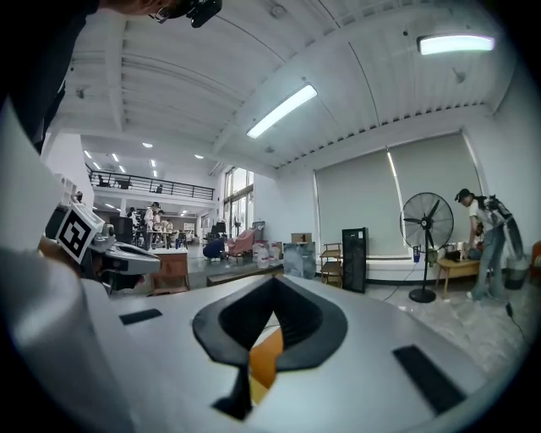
Operator: is the camera less than 0.97 m away from pixel (279, 135)
Robot: no
Operator: Pixel (304, 172) vs pixel (271, 194), which is nearer the lens?
Robot: pixel (304, 172)
Operator: how far away is pixel (304, 172) from pixel (235, 172)
Robot: about 4.5 m
Operator: Camera distance of pixel (332, 221)?
Robot: about 2.7 m
Operator: If you measured straight from pixel (321, 271) to pixel (271, 194) with a ruler, what would you get?
Robot: about 2.8 m
Operator: Tell me which of pixel (321, 271) and pixel (235, 172) is more distant from the lens.
Robot: pixel (235, 172)
Operator: How much distance separates the camera from pixel (263, 264)?
Robot: about 2.9 m
